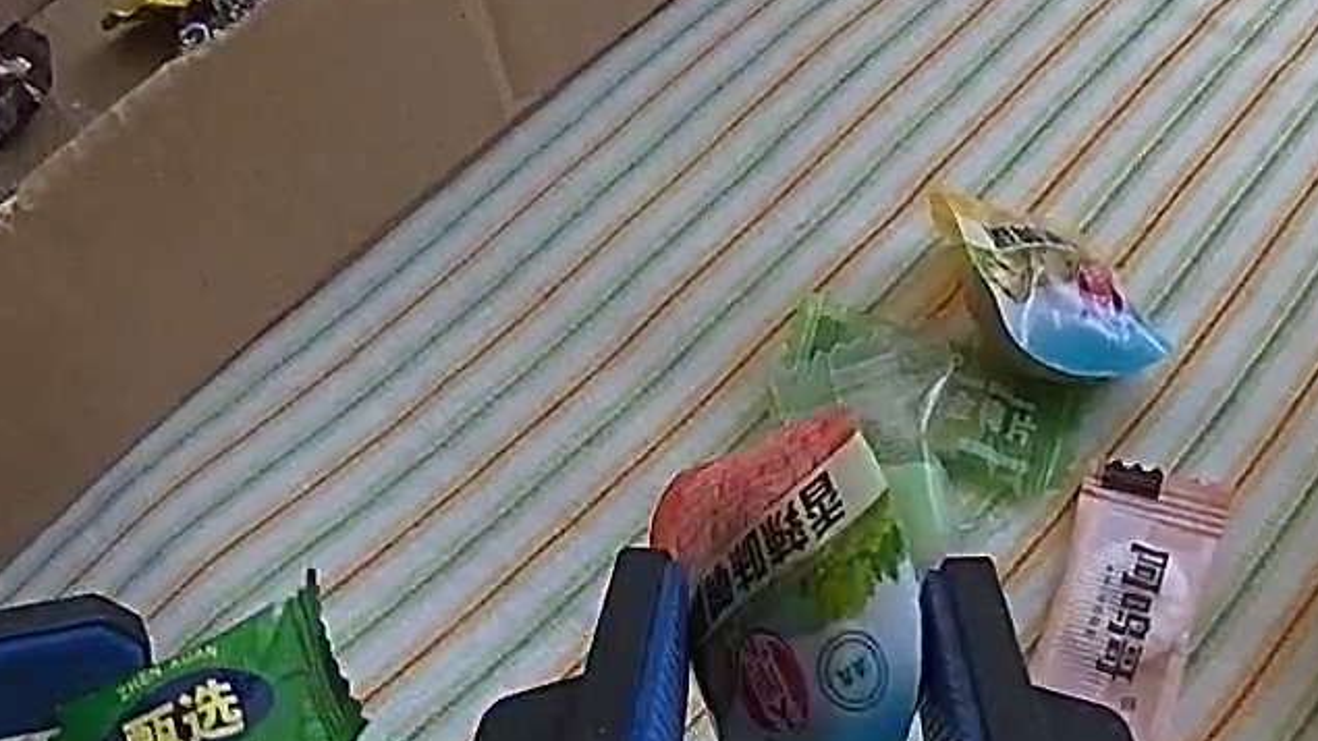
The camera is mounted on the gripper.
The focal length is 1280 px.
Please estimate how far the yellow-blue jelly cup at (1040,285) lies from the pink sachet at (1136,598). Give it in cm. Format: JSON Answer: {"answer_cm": 4.6}
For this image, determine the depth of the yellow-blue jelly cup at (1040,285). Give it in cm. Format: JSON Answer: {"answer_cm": 18.0}
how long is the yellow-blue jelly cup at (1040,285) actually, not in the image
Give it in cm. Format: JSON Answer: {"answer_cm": 3.7}
